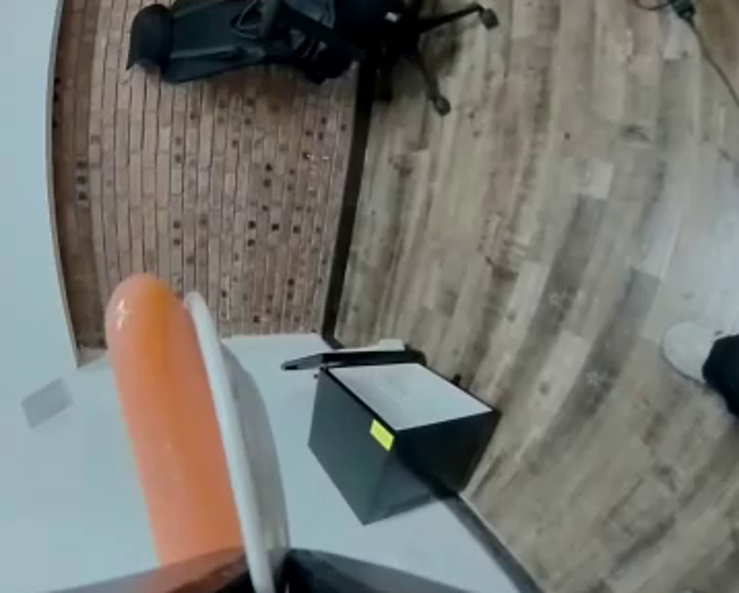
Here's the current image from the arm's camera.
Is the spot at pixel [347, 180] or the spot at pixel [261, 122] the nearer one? the spot at pixel [261, 122]
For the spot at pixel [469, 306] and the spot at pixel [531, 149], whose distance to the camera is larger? the spot at pixel [469, 306]
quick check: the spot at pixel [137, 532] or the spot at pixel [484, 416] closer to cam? the spot at pixel [137, 532]
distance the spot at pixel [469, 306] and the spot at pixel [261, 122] 115.9 cm
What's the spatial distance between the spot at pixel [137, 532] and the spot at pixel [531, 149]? 161.3 cm
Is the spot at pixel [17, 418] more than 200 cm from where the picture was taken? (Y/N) N
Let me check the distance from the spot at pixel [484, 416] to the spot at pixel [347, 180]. 127.4 cm
